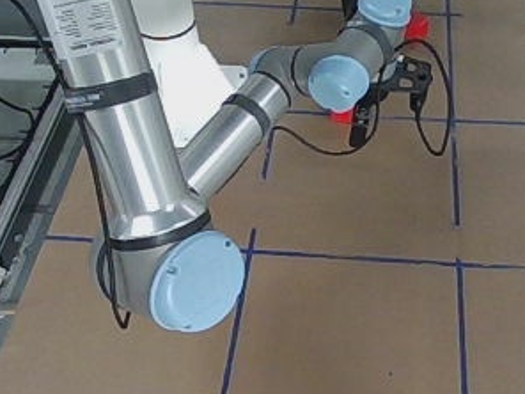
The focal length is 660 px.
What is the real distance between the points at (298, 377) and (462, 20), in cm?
108.9
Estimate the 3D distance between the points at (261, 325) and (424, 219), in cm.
39.5
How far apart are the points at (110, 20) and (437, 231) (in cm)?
79.9
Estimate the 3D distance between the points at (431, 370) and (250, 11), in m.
1.102
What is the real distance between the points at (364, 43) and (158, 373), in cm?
62.7
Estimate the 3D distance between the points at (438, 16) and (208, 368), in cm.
112.1
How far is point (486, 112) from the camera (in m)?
1.484
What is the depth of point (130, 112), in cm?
65.4
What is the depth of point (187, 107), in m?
1.297
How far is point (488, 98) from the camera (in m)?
1.512
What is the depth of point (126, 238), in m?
0.696
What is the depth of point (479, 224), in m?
1.299
